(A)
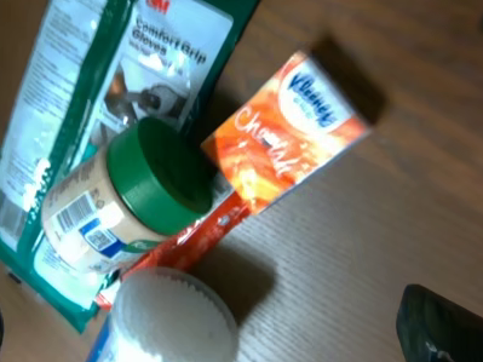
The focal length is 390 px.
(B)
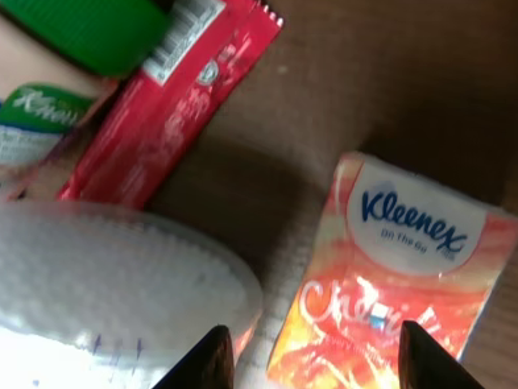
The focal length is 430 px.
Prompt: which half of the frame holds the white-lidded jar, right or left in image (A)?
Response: Left.

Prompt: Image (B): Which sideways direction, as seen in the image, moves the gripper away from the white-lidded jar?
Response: Right.

